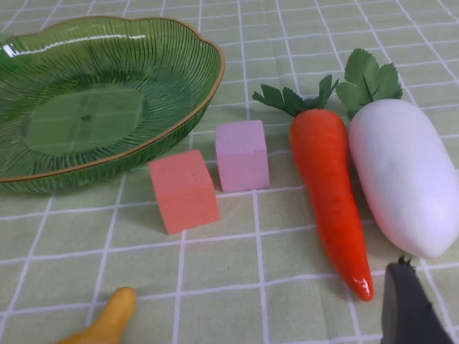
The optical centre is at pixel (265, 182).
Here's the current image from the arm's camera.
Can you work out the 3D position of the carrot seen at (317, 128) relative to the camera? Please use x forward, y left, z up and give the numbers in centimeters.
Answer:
(33.3, -3.9, 4.0)
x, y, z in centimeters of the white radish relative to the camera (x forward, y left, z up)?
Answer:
(27.3, -8.8, 0.3)
